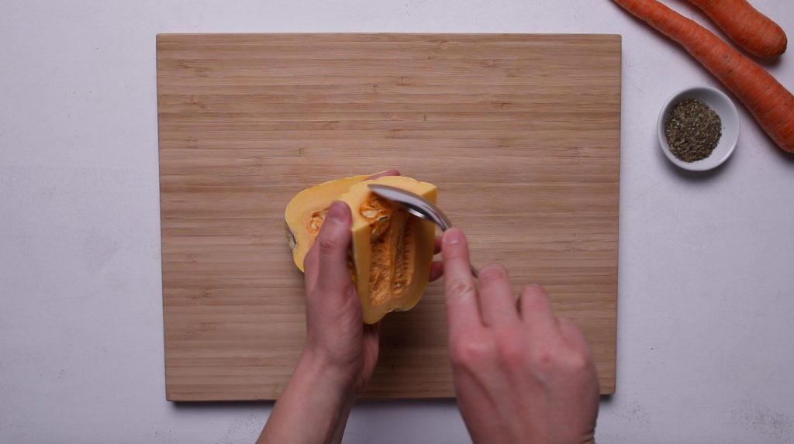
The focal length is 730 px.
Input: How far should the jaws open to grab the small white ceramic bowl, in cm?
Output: 7.5 centimeters
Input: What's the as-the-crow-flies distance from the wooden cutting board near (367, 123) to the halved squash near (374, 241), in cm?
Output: 13.2 centimeters
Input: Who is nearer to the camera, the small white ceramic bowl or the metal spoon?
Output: the metal spoon
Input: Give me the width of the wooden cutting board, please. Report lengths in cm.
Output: 42.2 centimeters
